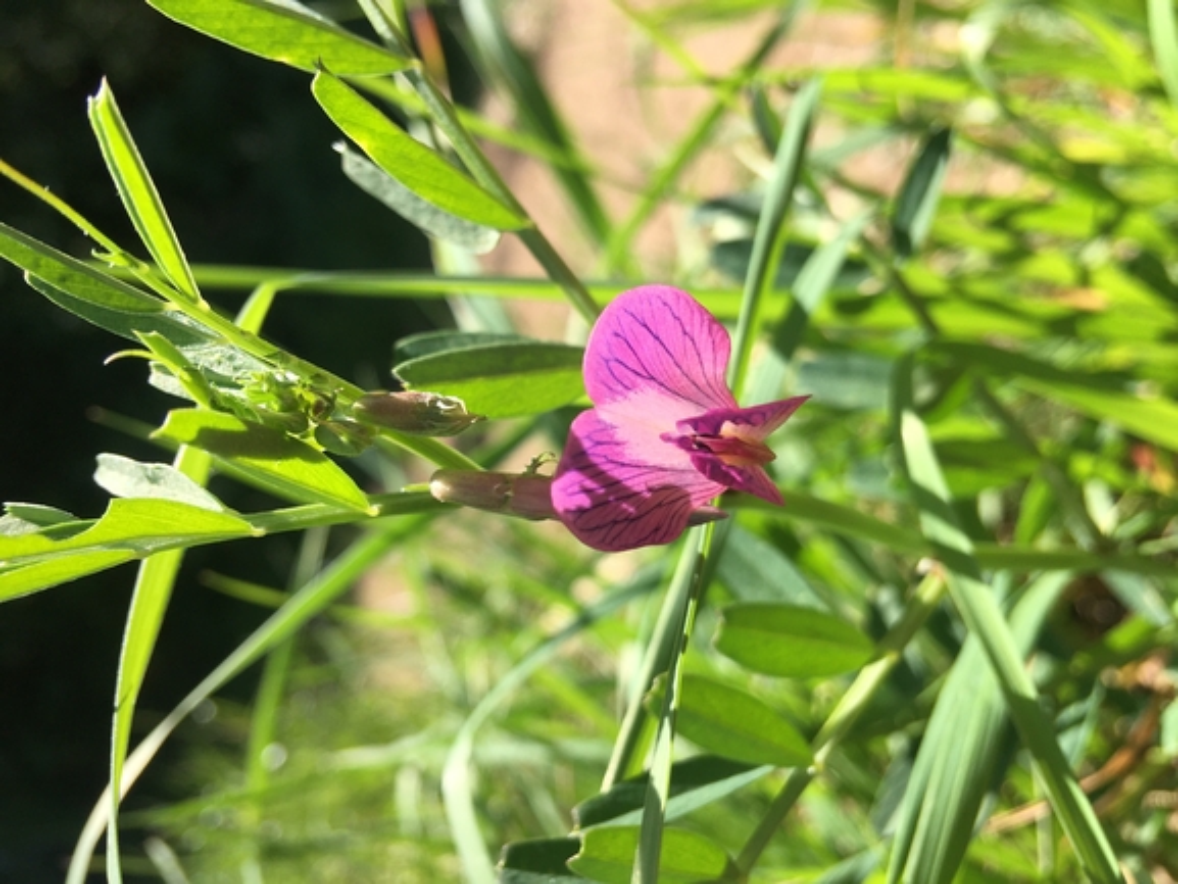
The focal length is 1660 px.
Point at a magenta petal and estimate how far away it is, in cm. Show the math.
Location: (623, 488)
Edge pixels: (558, 466), (695, 509)
Span in the image = √((695 − 558)² + (509 − 466)²) = 144 px
Real span ≈ 1.2 cm
Depth = focal length × real span / span in the image = 1660 × 1.2 / 144 = 13.8 cm
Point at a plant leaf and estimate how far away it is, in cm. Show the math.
Location: (264, 458)
Edge pixels: (168, 417), (368, 505)
Span in the image = √((368 − 168)² + (505 − 417)²) = 219 px
Real span ≈ 1.7 cm
Depth = focal length × real span / span in the image = 1660 × 1.7 / 219 = 12.9 cm
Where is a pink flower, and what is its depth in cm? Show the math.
Location: (660, 425)
Edge pixels: (631, 548), (689, 295)
Span in the image = √((689 − 631)² + (548 − 295)²) = 260 px
Real span ≈ 2.1 cm
Depth = focal length × real span / span in the image = 1660 × 2.1 / 260 = 13.4 cm
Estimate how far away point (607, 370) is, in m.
0.132
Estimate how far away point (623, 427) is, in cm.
13.5
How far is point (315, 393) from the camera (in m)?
0.130
